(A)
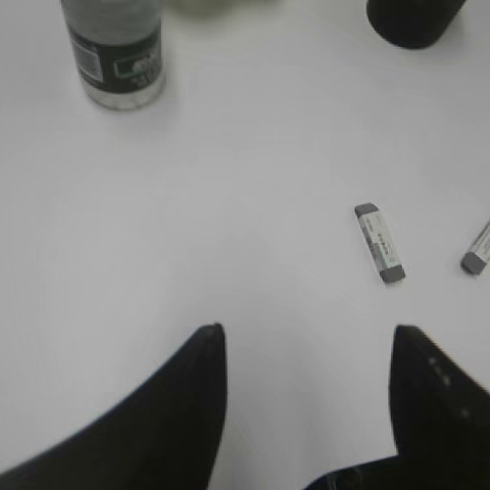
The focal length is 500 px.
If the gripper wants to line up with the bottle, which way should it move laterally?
left
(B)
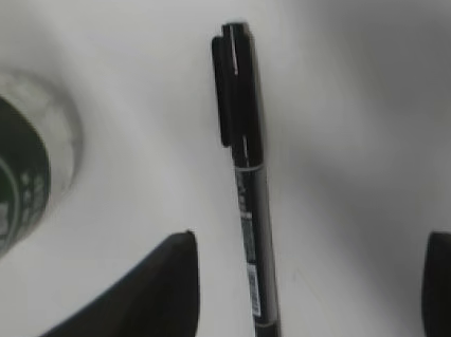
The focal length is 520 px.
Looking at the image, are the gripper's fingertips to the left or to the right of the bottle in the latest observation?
right
